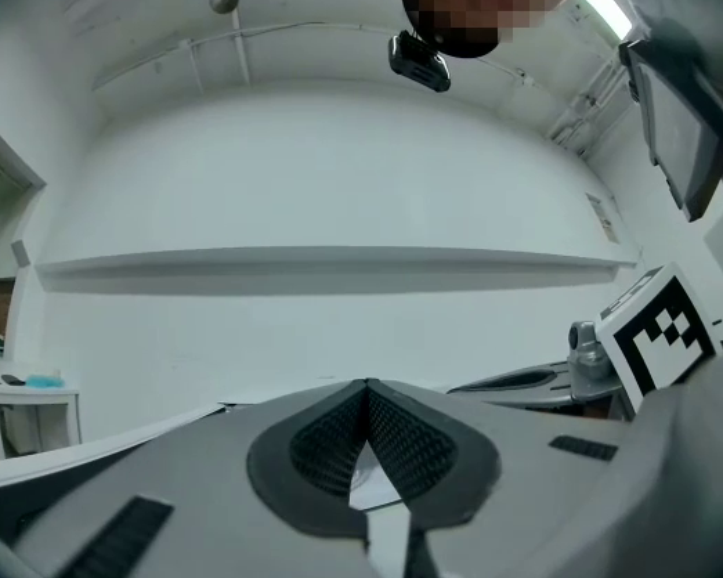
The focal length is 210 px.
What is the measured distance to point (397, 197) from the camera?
0.85 meters

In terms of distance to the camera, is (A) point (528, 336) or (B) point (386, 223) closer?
(B) point (386, 223)

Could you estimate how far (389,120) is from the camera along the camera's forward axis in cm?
103.4

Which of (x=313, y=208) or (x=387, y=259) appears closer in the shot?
(x=313, y=208)

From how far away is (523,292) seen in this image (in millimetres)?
969

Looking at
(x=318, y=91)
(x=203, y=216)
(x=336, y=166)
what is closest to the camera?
(x=203, y=216)

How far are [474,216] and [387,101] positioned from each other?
1.02 metres

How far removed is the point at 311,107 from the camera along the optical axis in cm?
99.7

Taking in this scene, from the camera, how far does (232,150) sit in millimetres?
829

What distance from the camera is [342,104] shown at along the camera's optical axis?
3.403 feet

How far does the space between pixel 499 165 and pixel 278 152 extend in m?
1.31

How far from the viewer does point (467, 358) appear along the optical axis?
831 millimetres

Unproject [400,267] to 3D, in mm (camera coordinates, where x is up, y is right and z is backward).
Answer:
(95, 172, -914)

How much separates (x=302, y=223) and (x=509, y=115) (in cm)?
222.1

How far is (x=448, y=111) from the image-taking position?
1194mm

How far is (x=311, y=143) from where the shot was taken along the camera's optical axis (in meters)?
0.90

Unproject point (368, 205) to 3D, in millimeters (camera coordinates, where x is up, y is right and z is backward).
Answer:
(345, 29, -818)

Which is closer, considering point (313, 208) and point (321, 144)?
point (313, 208)

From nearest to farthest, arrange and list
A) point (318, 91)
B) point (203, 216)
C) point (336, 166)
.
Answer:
point (203, 216), point (336, 166), point (318, 91)

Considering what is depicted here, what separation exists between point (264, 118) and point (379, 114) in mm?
689

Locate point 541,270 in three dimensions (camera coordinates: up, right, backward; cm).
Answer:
(10.5, 109.0, -103.5)

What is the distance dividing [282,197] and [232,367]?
2.322 ft

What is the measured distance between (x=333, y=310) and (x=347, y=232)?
308 millimetres
